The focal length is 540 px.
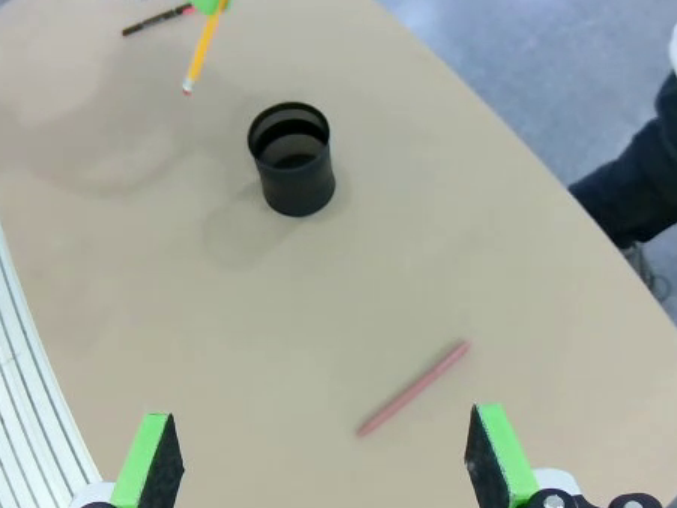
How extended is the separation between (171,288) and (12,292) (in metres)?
0.347

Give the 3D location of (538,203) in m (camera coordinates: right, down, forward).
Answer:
(0.227, -0.058, 0.589)

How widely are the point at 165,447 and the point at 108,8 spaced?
0.842 metres

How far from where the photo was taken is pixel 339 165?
24.45 inches

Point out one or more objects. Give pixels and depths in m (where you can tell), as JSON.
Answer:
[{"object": "reddish-brown pencil", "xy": [412, 387], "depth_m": 0.513}, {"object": "holder", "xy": [292, 158]}]

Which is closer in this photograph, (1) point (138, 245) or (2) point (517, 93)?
(1) point (138, 245)

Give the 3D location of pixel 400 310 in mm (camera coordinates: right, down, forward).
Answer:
(63, 58, 549)

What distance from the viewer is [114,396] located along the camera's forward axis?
0.526 meters

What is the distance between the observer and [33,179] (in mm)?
641

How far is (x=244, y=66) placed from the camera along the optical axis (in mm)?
689

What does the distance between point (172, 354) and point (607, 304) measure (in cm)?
46.6

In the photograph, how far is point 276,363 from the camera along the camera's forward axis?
0.534 metres

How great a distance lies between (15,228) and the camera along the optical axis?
613 mm

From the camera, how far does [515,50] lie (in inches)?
74.59

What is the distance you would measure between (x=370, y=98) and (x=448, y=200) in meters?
0.167

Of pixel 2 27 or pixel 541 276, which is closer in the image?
pixel 541 276

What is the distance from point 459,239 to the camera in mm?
577

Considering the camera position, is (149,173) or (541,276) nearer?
(541,276)
